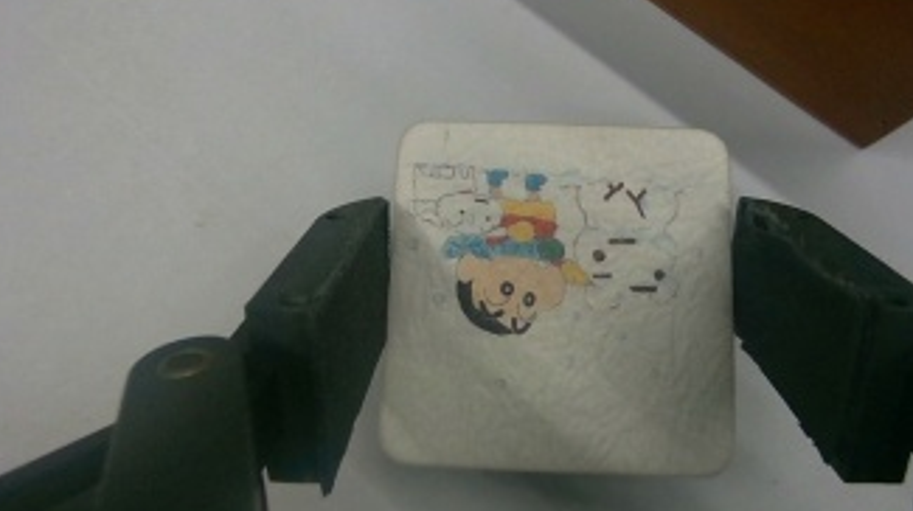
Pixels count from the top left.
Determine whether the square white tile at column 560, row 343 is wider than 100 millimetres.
no

